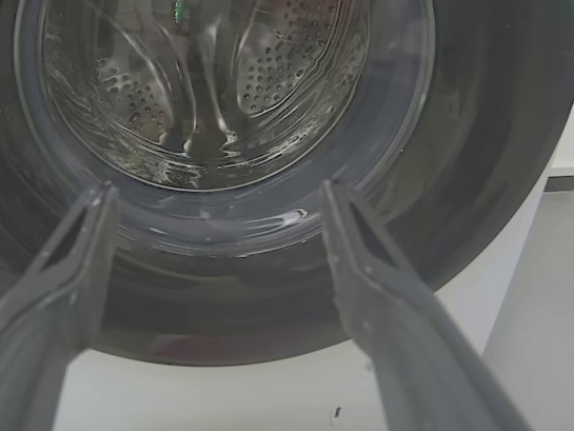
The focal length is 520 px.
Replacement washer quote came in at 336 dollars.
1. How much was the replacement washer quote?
The quote was 336 dollars.
2. At what distance from the camera does the surface at (569,409) appear?
78.5 cm
3. how far away is the door at (487,64) from the camera in this shot
37.7 cm
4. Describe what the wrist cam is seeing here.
A close view of the front of a white front-loading washing machine, with a dark ring around its round glass. A perforated metal drum shows through the glass. Two grey gripper fingers reach in from the bottom left and right.
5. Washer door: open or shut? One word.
Shut
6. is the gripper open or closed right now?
Open, holding nothing
7. Out of the surface at (567,162) and the surface at (400,157), which is closer in?
the surface at (400,157)
